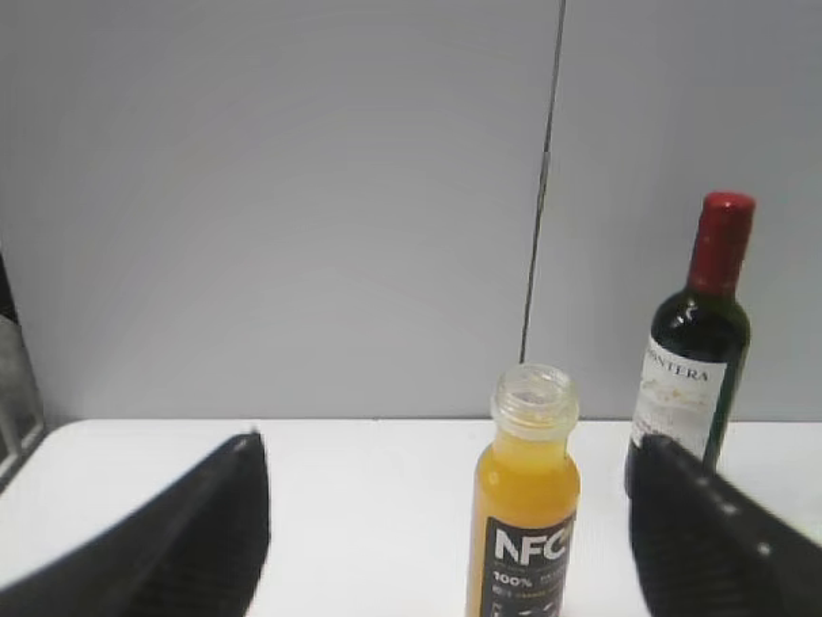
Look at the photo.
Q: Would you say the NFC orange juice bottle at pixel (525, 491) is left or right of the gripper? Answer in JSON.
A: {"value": "right"}
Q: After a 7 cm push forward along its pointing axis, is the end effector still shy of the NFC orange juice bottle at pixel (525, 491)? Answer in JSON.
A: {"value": true}
